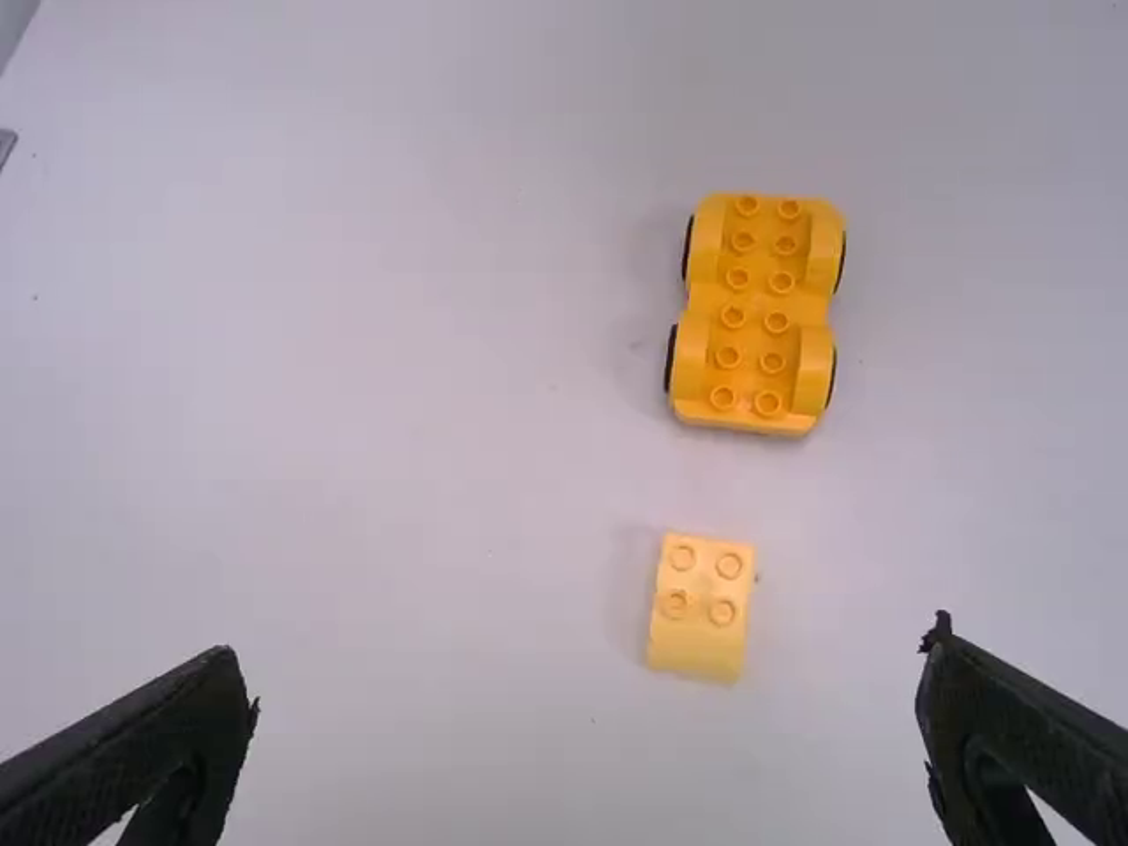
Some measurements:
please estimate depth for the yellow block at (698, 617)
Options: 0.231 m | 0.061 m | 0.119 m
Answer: 0.231 m
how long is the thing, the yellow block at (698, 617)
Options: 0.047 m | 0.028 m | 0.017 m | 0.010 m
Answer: 0.047 m
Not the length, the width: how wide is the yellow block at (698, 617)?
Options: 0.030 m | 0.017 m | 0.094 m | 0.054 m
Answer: 0.030 m
